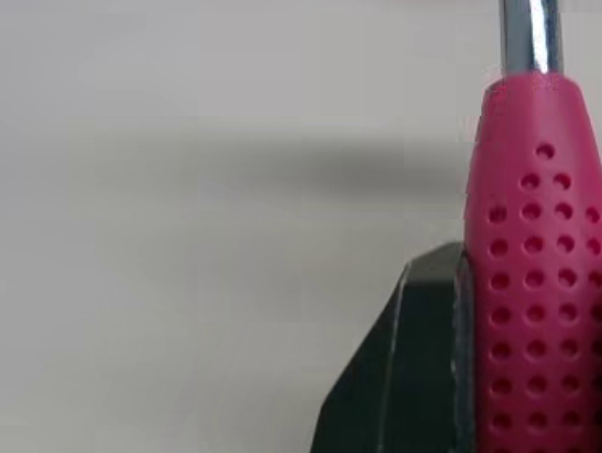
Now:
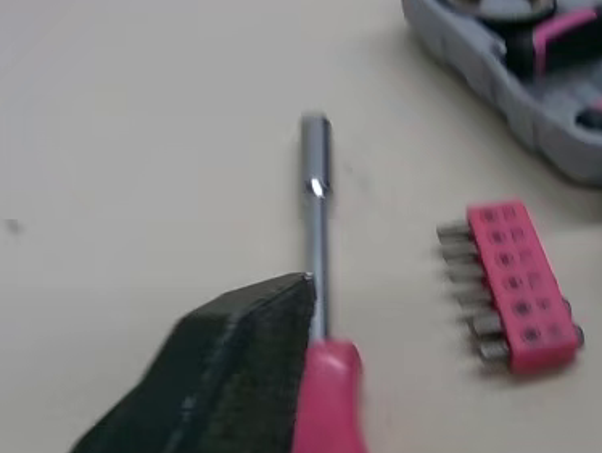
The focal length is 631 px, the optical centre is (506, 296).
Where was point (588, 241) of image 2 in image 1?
out of view
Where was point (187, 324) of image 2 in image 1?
on the gripper
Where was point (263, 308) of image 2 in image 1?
on the gripper
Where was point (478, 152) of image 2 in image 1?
out of view
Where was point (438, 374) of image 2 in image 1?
out of view
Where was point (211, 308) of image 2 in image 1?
on the gripper
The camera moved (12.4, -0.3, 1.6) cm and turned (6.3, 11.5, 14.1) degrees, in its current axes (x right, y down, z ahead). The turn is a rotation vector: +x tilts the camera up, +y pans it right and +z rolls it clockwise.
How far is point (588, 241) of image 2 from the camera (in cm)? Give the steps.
Same point in image 1: out of view, so can't triangulate
Estimated depth ≈ 17.9 cm
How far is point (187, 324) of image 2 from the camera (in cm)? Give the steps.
Same point in image 1: it moves with the camera, so can't triangulate
Estimated depth ≈ 7.0 cm
